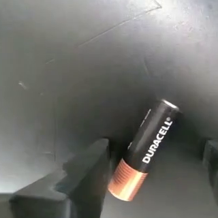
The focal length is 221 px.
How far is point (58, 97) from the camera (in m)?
0.112
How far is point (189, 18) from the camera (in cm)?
10.1
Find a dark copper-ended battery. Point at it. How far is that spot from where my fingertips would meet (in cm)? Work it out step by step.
Where the fingertips would meet: pixel (156, 149), depth ≈ 10.9 cm
Dark copper-ended battery: pixel (145, 151), depth ≈ 10.5 cm
Forward = object depth - fingertip depth = 10.5 - 10.9 = -0.4 cm
Right of the fingertips ≈ -0.6 cm
Down from the fingertips ≈ 0.0 cm
Total distance = sqrt(forward^2 + right^2 + down^2) = sqrt((-0.4)^2 + (-0.6)^2 + 0.0^2) = 0.7 cm
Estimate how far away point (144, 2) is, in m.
0.101
